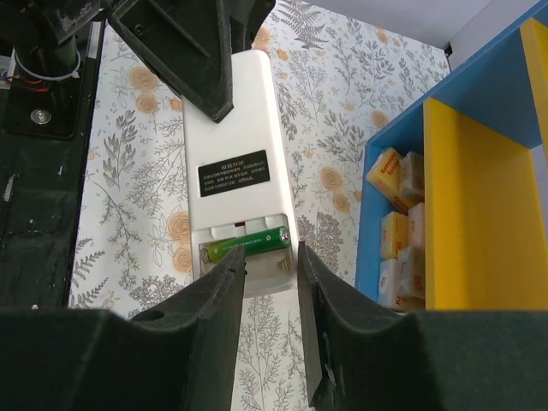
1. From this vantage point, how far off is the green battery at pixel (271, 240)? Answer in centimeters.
About 15.4 cm from the camera.
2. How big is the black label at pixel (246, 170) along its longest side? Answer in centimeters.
3.6 cm end to end.
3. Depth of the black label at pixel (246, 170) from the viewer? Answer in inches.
Looks like 6.6 in.
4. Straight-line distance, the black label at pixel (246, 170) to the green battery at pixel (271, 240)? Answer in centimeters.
I get 3.8 cm.
